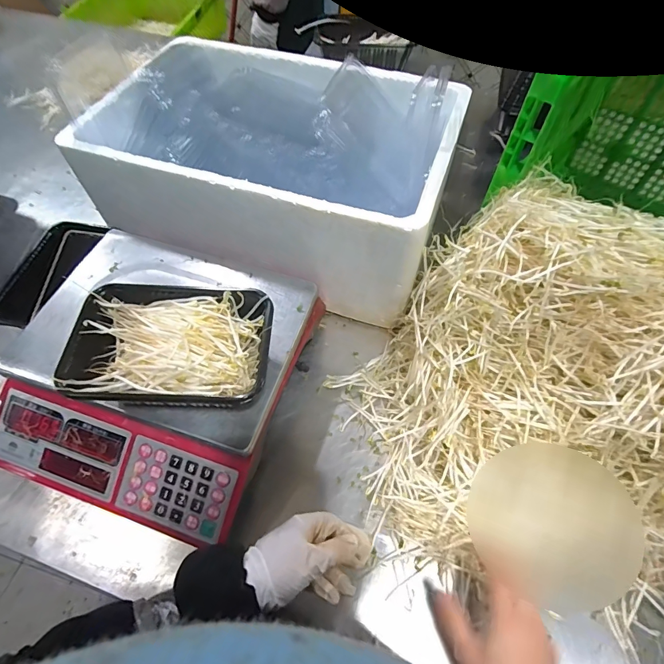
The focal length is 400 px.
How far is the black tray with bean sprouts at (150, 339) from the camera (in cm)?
38.1
